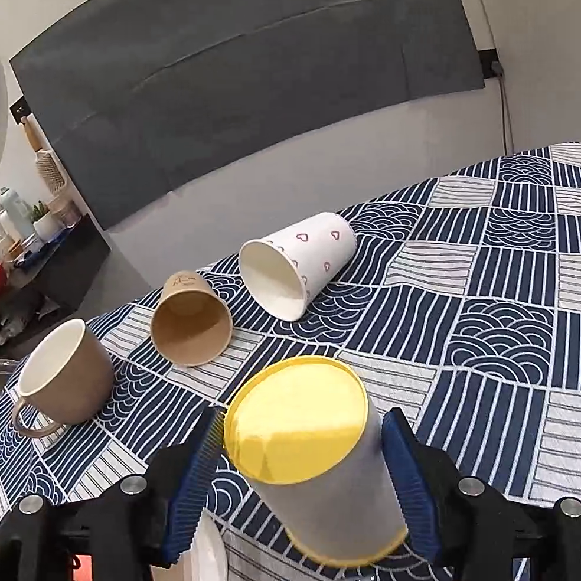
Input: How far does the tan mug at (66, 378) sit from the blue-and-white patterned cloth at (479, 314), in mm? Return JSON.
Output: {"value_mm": 345}
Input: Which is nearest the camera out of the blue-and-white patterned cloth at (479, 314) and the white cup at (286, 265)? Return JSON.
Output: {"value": "blue-and-white patterned cloth"}
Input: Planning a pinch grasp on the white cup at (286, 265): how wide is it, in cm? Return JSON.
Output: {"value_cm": 6.1}
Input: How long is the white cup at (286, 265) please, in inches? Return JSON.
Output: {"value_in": 4.1}
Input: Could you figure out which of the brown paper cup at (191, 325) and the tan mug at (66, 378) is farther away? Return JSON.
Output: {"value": "brown paper cup"}
